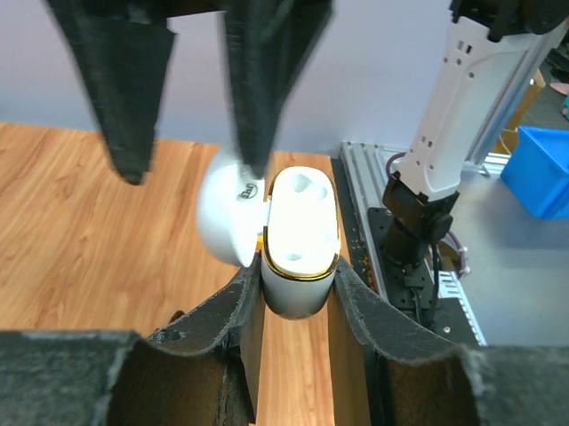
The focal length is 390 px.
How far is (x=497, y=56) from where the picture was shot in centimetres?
33.9

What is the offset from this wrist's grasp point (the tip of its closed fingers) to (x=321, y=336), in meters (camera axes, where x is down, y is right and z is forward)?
(0.132, 0.039, 0.313)

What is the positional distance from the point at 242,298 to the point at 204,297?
1.327 feet

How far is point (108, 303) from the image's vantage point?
46.0 centimetres

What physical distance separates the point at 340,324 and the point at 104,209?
55.3cm

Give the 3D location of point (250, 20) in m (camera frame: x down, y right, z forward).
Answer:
(-0.050, -0.009, 0.100)

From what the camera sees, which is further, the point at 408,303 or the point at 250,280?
the point at 408,303

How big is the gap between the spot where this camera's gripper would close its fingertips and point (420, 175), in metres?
0.343

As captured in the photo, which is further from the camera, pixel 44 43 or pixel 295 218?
pixel 44 43

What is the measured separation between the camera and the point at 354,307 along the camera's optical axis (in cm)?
9.3

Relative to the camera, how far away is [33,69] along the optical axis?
0.690 m

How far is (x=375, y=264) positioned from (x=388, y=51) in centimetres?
39.2

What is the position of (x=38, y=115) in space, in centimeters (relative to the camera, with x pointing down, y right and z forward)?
(-18.5, -46.7, 74.8)

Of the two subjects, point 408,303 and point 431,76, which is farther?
point 431,76

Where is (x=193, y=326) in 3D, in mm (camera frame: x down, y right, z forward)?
(24, -19, 81)

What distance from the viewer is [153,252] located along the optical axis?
0.524 metres

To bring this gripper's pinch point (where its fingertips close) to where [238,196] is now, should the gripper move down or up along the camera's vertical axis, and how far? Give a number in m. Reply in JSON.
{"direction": "up", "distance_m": 0.024}

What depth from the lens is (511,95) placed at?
2.362ft

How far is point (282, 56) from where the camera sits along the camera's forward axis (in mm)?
127

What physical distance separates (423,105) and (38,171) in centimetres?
69.3

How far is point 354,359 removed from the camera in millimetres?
72

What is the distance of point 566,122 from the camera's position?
3167 millimetres

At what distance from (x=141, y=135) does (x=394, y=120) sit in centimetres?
72.6

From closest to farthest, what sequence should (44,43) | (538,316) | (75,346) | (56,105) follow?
(75,346)
(538,316)
(44,43)
(56,105)

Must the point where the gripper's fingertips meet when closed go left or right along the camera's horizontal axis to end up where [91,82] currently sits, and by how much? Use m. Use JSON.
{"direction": "left", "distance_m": 0.060}

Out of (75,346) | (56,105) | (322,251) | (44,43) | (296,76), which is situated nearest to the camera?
(75,346)

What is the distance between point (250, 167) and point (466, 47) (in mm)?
327
